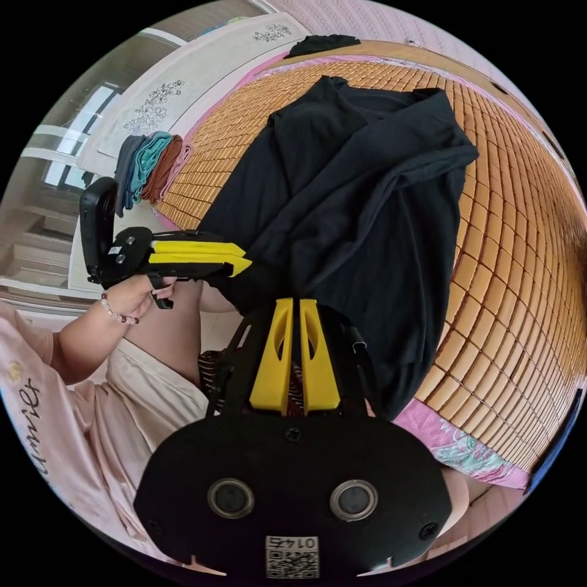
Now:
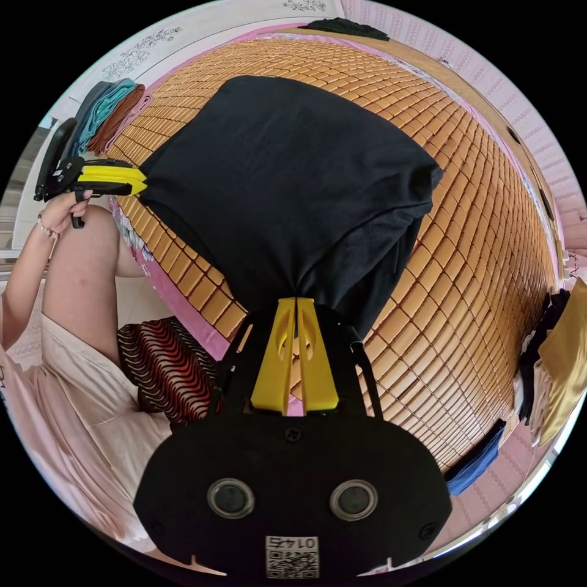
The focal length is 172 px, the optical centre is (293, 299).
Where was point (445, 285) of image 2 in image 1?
[506, 261]
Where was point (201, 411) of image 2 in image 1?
hidden
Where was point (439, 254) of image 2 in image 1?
[491, 231]
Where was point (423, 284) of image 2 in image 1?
[486, 264]
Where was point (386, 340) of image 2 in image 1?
[463, 334]
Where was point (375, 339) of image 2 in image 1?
[453, 334]
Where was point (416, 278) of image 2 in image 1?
[477, 260]
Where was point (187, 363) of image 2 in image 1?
hidden
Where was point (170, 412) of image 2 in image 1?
hidden
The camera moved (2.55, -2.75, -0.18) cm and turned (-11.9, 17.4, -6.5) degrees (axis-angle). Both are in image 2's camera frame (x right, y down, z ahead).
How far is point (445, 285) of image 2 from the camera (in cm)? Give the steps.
Same point in image 1: (506, 261)
Lens distortion: too large to triangulate
Depth by eye: about 16.8 cm
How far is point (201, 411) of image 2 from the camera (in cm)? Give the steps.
Same point in image 1: hidden, so can't triangulate
Depth by eye: about 28.2 cm
